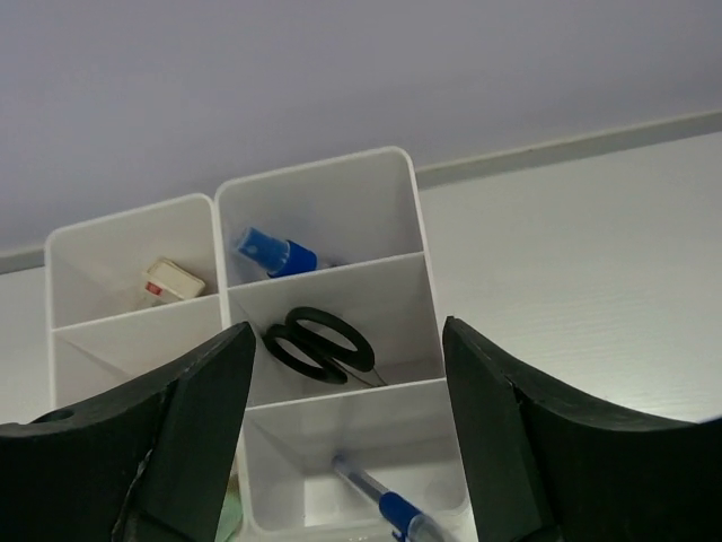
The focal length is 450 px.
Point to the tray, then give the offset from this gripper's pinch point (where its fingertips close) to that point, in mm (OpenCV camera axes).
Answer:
(326, 270), offset (-12, -21, 55)

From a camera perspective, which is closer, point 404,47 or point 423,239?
point 423,239

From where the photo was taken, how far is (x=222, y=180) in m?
0.404

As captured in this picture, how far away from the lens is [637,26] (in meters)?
0.307

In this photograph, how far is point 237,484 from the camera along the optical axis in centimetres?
19.0

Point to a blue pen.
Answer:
[388,500]

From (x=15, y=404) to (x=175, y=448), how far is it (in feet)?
1.161

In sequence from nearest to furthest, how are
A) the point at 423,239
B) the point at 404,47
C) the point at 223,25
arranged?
1. the point at 423,239
2. the point at 223,25
3. the point at 404,47

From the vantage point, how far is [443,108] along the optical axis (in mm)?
355

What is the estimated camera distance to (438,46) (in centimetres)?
31.2

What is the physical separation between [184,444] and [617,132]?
15.69 inches

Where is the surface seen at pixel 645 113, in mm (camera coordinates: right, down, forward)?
(233, -133, 364)

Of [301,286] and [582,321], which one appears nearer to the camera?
[301,286]

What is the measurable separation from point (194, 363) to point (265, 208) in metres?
0.136

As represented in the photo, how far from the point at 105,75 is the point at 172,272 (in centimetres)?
17.3

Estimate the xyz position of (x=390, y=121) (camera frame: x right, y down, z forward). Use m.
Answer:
(0.022, -0.124, 0.362)

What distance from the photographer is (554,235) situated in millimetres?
317

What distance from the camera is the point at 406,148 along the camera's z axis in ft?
1.267

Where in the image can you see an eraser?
[172,282]

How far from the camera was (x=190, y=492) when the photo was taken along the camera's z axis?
95 mm
